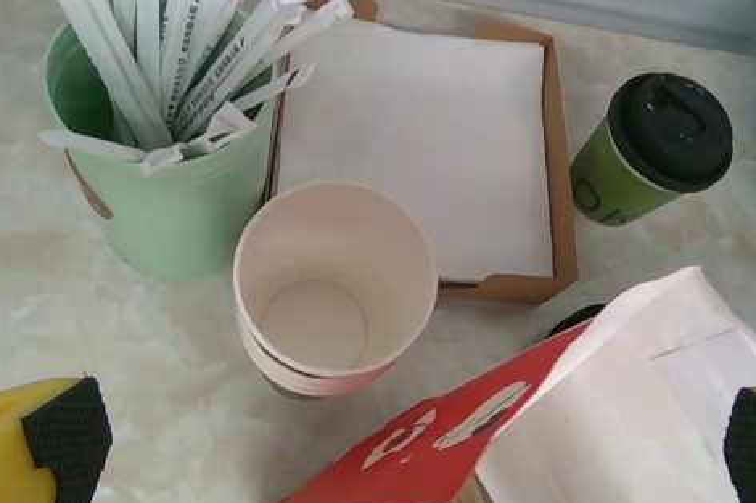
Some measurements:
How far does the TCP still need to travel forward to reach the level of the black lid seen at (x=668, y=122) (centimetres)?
31.8
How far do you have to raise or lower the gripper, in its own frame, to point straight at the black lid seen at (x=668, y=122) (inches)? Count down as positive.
2.9
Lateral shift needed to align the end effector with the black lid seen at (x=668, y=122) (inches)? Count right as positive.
6.4
